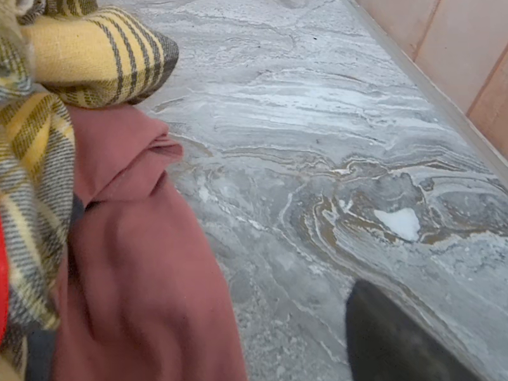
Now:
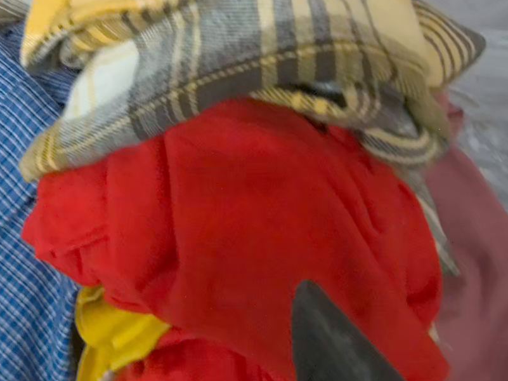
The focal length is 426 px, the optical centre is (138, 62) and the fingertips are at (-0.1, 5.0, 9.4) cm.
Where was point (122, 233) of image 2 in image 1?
out of view
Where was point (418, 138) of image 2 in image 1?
out of view
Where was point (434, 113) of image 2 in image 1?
out of view
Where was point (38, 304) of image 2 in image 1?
out of view
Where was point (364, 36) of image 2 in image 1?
out of view
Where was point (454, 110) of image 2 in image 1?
[166, 144]
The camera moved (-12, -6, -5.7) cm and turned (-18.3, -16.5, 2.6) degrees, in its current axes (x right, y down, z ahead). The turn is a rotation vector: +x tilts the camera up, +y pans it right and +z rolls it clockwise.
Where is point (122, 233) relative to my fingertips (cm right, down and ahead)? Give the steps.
In image 1: out of view, so can't triangulate
Depth by eye ≈ 16.7 cm
Right of the camera ≈ -0.6 cm
Down from the camera ≈ 6.3 cm
Offset = (right, down, depth) - fingertips = (-0.6, 6.3, 16.7) - (-0.1, 5.0, 9.4) = (-0.5, 1.3, 7.3) cm
Between the fingers? no
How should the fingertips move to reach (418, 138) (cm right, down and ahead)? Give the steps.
In image 1: out of view, so can't triangulate
Depth by eye ≈ 15.7 cm
Right of the camera ≈ 10.4 cm
Down from the camera ≈ 2.6 cm
Offset = (right, down, depth) - fingertips = (10.4, 2.6, 15.7) - (-0.1, 5.0, 9.4) = (10.5, -2.4, 6.3) cm
Between the fingers? no
